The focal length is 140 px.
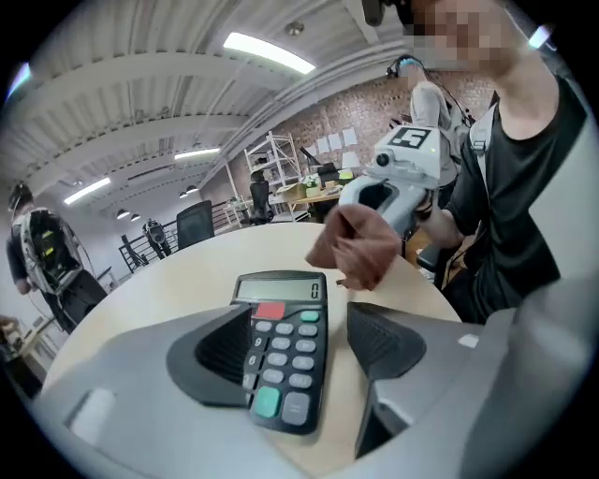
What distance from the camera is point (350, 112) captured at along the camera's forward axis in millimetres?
1943

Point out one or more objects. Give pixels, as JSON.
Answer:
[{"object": "bunched cloth", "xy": [357, 247]}, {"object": "calculator", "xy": [286, 351]}]

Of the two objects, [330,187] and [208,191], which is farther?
[208,191]

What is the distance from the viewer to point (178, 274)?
380 millimetres

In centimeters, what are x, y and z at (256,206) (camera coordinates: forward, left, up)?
(230.5, 68.4, 52.2)

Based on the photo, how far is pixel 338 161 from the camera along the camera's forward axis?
246.7 centimetres

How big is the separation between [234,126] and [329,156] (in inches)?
100.43

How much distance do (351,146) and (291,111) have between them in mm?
1575

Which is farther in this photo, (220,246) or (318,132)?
(318,132)

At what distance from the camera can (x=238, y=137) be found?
3311mm

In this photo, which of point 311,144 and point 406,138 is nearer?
point 406,138

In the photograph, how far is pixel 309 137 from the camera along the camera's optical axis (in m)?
2.576

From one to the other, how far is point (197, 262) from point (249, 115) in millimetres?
4295

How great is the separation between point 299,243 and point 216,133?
464.5cm

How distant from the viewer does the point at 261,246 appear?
43.8 centimetres

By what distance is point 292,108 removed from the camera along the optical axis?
2.424 m

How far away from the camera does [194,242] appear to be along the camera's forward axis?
108.3cm

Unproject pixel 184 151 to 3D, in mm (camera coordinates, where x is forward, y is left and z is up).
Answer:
(3263, 3479, 2669)
